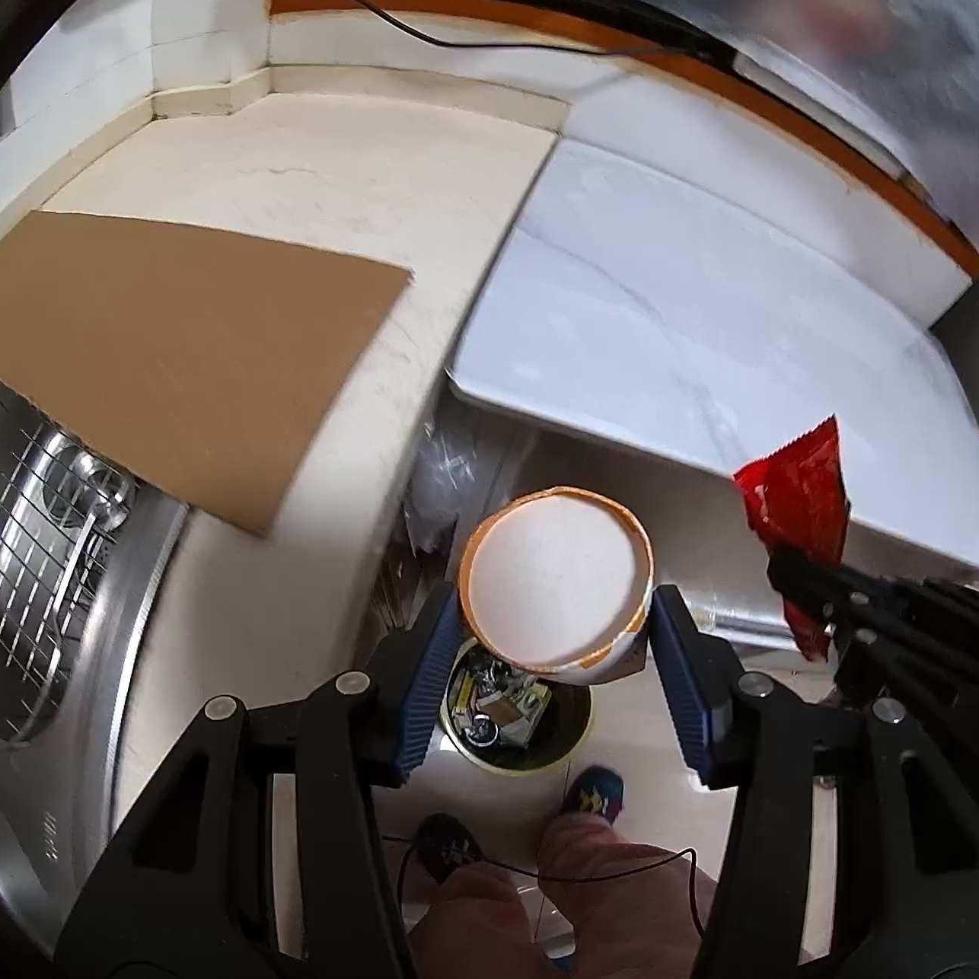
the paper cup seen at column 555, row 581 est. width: 4.7 cm
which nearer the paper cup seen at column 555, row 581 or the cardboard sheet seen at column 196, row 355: The paper cup
